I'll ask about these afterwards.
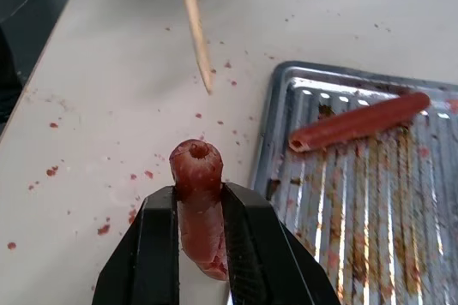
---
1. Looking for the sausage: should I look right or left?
Right
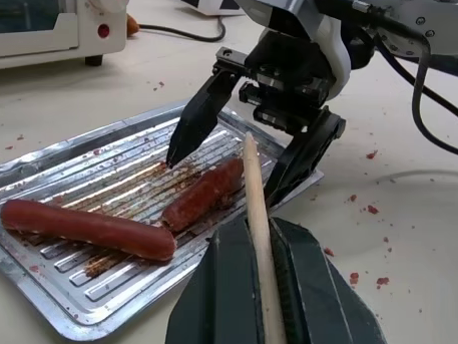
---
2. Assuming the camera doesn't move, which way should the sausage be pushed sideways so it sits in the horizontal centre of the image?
Right
